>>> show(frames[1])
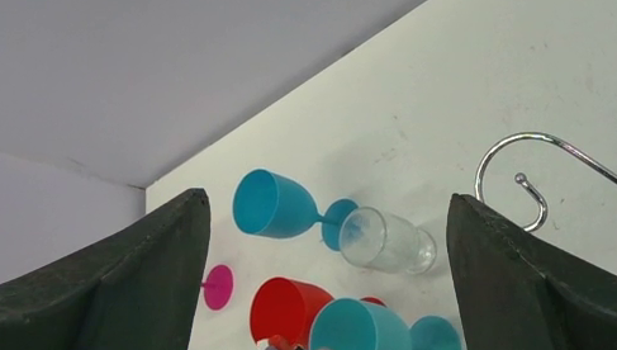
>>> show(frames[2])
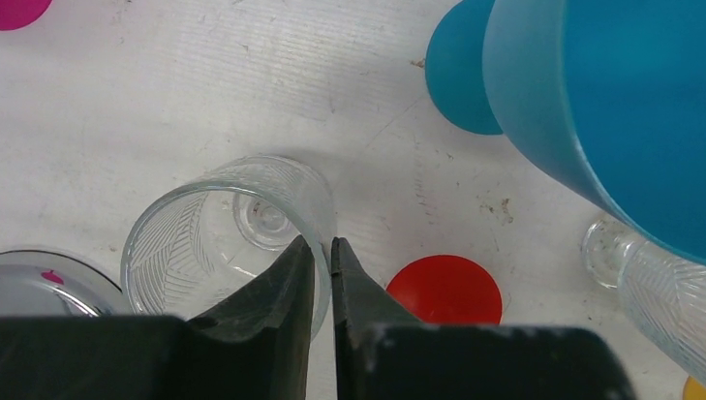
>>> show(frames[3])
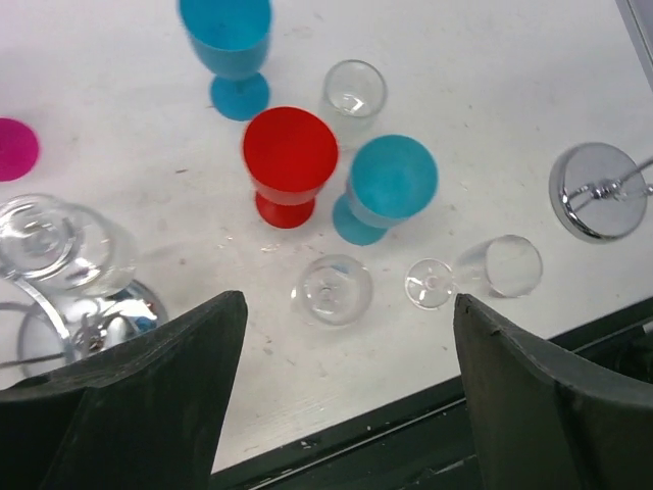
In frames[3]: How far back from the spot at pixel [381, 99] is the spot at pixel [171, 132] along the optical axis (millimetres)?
83 millimetres
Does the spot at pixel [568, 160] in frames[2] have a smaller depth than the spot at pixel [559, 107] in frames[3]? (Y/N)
Y
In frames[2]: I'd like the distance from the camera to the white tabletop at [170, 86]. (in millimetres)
229 millimetres
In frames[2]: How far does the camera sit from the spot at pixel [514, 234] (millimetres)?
251 millimetres
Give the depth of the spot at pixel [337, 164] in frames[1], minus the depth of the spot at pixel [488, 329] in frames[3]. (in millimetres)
730 millimetres
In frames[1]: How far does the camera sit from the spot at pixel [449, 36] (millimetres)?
752 millimetres
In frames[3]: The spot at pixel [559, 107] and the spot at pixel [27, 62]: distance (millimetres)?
703 millimetres
